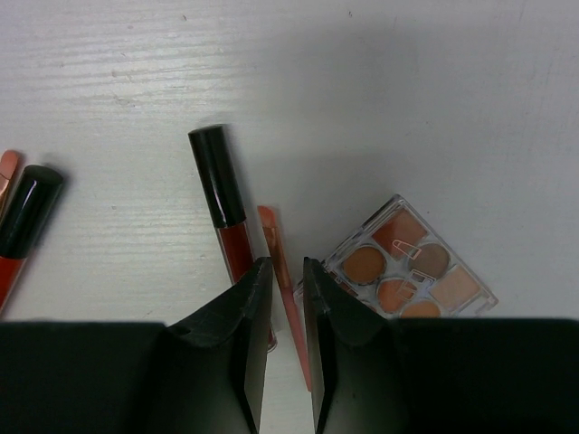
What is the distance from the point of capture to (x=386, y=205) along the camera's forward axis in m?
0.151

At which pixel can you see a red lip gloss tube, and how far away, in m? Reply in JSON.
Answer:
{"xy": [224, 208], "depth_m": 0.140}

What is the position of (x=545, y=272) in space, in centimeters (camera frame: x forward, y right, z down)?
(16.8, 12.4, 2.7)

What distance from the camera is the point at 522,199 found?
0.155m

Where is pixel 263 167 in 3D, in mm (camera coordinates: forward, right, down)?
(145, -9, -19)

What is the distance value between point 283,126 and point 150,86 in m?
0.052

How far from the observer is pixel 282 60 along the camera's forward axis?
0.431 feet

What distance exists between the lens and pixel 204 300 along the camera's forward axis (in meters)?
0.165

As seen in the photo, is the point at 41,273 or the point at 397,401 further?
the point at 41,273

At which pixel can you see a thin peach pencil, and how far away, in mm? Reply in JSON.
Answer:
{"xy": [276, 244], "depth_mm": 156}

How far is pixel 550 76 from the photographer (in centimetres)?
13.8

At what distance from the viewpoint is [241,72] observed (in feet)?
0.434

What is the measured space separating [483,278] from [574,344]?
152 millimetres

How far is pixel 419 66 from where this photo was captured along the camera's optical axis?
5.29 inches

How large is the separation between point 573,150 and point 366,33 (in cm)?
10.1

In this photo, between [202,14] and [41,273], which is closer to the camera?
[202,14]

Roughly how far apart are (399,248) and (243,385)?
0.318 feet

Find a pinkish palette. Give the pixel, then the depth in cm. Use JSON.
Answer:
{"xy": [412, 262], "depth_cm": 15.6}

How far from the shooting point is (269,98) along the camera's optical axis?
13.6 centimetres

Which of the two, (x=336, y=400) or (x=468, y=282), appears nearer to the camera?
(x=336, y=400)
